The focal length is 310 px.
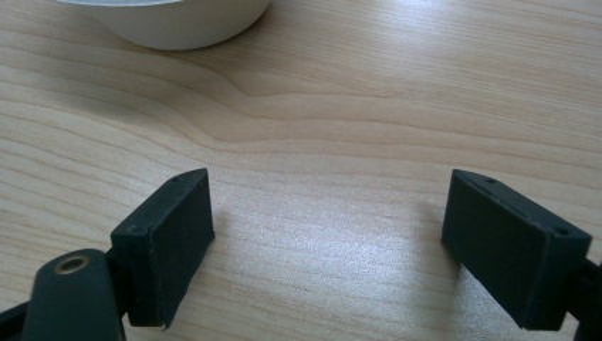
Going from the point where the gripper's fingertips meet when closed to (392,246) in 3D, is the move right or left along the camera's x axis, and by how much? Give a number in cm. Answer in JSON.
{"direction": "right", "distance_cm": 2.1}

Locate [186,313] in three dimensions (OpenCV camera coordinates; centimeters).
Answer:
(-3.4, 4.3, 9.2)

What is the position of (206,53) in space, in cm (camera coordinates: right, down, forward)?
(-4.4, -5.5, 14.5)

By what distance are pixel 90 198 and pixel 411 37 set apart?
154 mm

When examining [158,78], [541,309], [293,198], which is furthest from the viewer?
[158,78]

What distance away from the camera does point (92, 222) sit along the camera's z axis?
0.346 ft

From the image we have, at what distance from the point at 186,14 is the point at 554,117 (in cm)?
15.1

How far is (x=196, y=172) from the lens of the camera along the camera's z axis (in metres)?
0.086

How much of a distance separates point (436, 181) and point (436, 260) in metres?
0.029

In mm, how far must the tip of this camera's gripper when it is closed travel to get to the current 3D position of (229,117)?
49

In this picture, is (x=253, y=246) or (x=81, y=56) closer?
(x=253, y=246)

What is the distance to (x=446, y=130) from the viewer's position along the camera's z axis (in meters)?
0.124

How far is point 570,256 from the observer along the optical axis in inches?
2.27

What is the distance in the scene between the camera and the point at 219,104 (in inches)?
5.11

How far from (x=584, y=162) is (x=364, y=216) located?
89 mm

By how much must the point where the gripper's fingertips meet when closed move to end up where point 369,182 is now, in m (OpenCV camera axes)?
(0.016, -0.002, 0.000)

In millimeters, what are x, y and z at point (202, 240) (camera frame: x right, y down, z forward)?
(-27, 19, 84)

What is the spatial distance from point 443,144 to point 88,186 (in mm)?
135

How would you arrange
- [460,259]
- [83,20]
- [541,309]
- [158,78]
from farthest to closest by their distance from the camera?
[83,20]
[158,78]
[460,259]
[541,309]

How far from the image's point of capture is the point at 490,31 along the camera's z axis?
152 millimetres

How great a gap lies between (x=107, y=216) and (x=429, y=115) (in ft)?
0.420

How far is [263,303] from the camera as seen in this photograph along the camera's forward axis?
0.093m

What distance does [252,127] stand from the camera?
124 millimetres

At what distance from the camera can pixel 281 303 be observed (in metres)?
0.093

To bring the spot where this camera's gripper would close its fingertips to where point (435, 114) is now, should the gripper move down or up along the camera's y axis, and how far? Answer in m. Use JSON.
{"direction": "up", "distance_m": 0.030}

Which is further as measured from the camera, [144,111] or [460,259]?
[144,111]

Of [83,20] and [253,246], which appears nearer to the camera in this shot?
[253,246]
